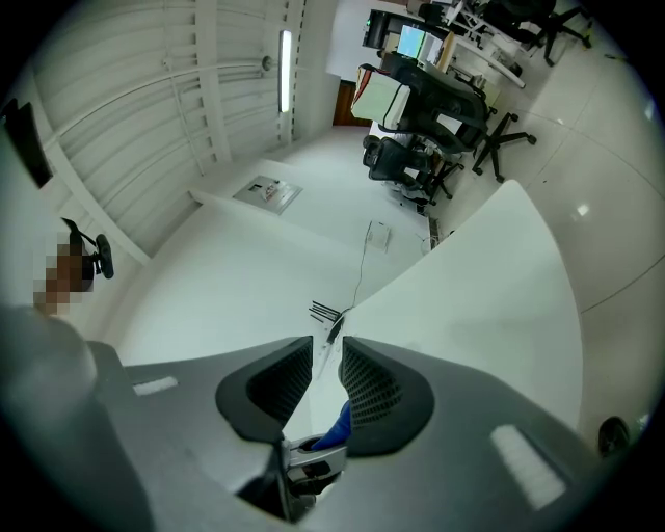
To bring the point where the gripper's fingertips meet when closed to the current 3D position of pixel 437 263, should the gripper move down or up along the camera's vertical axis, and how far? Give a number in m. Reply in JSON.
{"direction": "up", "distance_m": 0.047}

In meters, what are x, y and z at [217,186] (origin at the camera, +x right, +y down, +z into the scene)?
(-1.209, -0.802, 1.407)

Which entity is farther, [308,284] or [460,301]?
[308,284]

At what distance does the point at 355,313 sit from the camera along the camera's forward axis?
724mm

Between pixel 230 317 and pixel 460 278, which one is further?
pixel 230 317

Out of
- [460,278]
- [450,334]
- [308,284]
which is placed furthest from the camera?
[308,284]

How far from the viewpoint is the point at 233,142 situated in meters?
1.664

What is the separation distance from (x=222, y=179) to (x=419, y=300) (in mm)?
2088

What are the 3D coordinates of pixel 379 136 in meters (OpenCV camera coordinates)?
(0.674, -1.655, 1.733)

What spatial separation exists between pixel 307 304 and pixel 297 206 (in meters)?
0.885

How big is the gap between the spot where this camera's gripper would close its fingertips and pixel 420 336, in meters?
0.214

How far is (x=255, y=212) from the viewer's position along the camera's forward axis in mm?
1314

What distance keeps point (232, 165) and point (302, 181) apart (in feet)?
3.227

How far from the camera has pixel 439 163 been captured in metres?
1.669

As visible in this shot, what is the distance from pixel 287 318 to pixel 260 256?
583 mm

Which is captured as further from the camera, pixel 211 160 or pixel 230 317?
pixel 211 160

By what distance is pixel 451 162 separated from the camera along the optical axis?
4.896 ft

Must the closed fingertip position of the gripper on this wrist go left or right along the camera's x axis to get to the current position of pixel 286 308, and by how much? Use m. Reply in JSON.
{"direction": "left", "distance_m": 0.315}

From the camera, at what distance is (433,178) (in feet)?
5.382

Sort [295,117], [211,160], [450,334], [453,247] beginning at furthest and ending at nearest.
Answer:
1. [295,117]
2. [211,160]
3. [453,247]
4. [450,334]

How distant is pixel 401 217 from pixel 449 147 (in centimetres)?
83.3

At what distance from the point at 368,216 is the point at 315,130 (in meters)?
2.881

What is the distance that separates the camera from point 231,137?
5.192 ft

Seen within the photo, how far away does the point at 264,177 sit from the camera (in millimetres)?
1562

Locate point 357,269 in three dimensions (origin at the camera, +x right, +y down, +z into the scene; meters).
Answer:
(0.246, 0.079, 1.334)

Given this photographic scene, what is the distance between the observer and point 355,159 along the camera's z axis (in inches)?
98.46

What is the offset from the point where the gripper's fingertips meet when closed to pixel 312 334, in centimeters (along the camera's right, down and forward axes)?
(-11.6, 47.9, 96.4)
